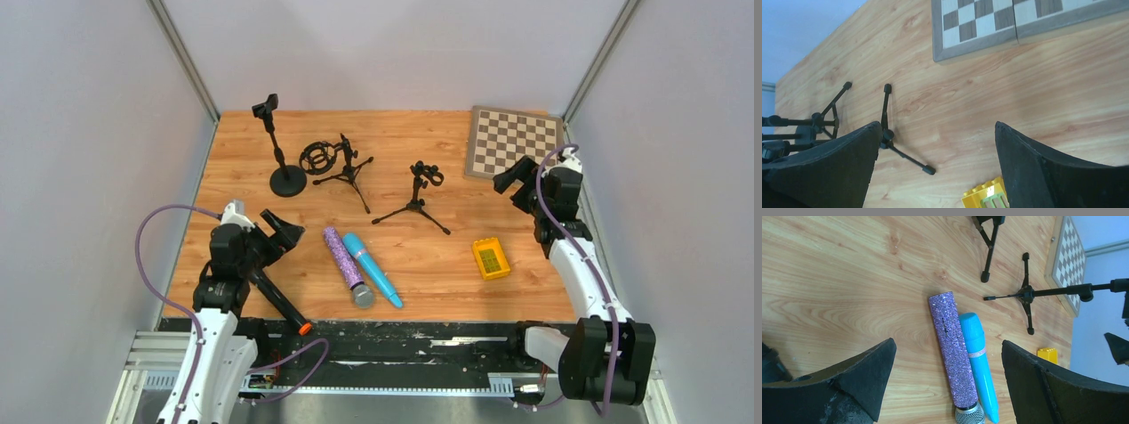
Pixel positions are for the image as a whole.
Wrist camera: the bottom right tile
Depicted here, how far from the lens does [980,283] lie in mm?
377

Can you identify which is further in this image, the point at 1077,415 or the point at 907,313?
the point at 907,313

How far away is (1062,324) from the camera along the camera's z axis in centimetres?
68.3

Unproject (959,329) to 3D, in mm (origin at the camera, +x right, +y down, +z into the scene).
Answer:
(16, 11, 287)

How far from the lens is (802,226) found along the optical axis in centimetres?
19.0

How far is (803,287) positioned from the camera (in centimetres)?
19.1

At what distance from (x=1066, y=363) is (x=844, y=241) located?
2.641ft

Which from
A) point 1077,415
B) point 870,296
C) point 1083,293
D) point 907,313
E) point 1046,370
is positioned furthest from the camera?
point 1083,293

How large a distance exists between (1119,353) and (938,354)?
502mm

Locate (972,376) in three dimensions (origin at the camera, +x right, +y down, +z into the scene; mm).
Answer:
(39, 90, 307)

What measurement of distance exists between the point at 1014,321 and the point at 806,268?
16.38 inches

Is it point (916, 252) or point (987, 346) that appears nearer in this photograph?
point (916, 252)

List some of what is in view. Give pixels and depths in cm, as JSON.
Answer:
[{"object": "purple microphone", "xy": [952, 355], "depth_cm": 28.3}]

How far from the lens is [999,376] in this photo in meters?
0.421

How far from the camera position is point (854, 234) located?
22.3 cm

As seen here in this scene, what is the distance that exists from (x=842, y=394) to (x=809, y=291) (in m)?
0.168

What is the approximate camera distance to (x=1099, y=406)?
5.4 cm

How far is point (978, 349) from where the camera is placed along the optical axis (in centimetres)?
31.3
